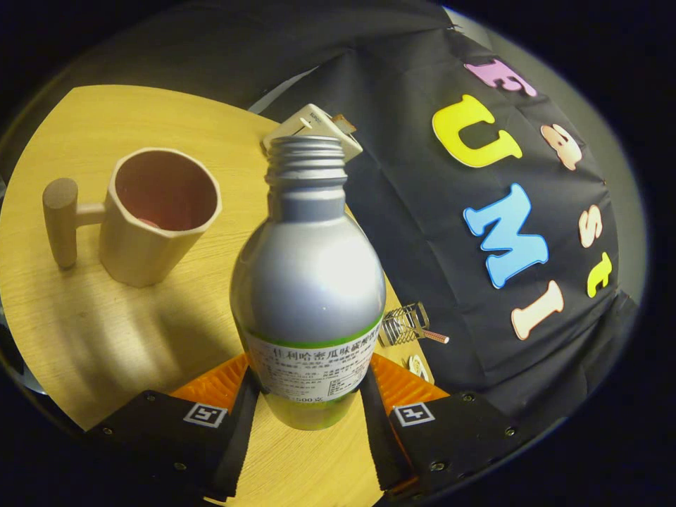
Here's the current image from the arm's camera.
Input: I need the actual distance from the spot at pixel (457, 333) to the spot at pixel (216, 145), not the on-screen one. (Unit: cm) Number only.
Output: 95.6
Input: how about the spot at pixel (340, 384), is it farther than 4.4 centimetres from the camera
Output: Yes
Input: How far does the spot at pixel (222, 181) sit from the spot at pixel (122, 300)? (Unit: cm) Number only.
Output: 28.0
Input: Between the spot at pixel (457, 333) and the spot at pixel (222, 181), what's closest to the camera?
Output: spot at pixel (222, 181)
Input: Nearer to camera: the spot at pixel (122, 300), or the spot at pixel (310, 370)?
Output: spot at pixel (310, 370)
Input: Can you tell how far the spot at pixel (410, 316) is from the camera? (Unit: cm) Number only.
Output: 46.1
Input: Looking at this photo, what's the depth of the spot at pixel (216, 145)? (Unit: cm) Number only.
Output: 38.1
